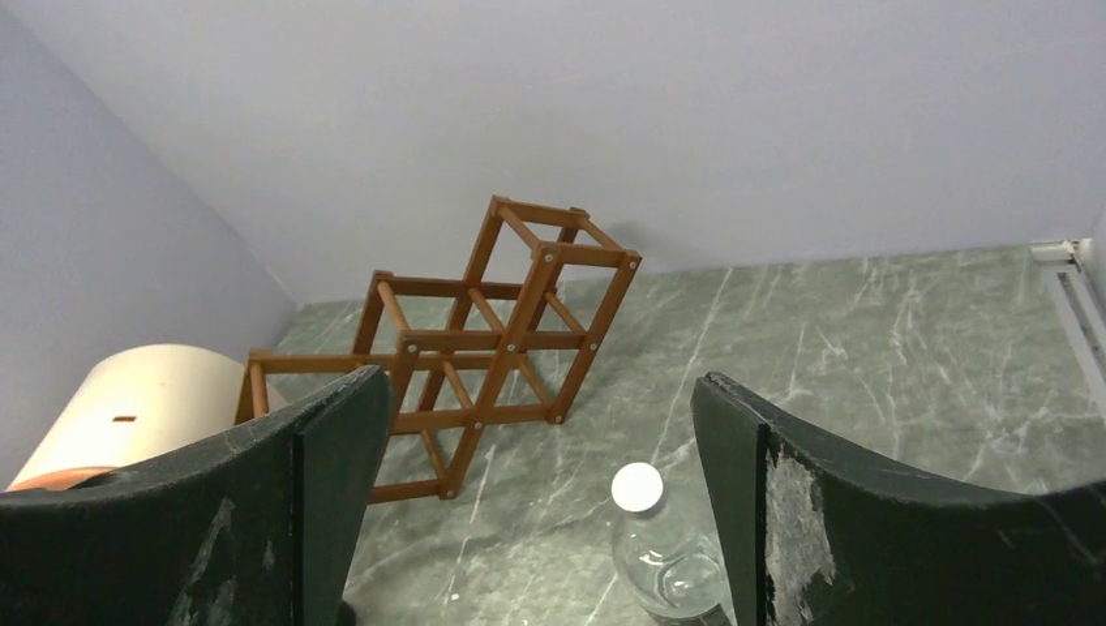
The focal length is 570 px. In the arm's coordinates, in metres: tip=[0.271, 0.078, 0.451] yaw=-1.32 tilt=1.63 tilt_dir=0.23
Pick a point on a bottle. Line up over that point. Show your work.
Bottle: pixel (665, 554)
Going straight down, the gripper lands: below the picture
Offset right in the picture ≈ -0.019 m
Offset up in the picture ≈ 0.059 m
Picture right, in the arm's axes = (cos(yaw), sin(yaw)) = (cos(-1.32), sin(-1.32)) = (0.248, -0.969)
Picture up, in the arm's axes = (-sin(yaw), cos(yaw)) = (0.969, 0.248)
Move = offset right · picture right + offset up · picture up = -0.019 · (0.248, -0.969) + 0.059 · (0.969, 0.248) = (0.052, 0.033) m
Target = tip + move = (0.271, 0.078) + (0.052, 0.033) = (0.323, 0.111) m
Length of the move = √(0.052² + 0.033²) = 0.062 m
Lined up before moving (within 0.02 m)? 0.062 ≥ 0.02, so no
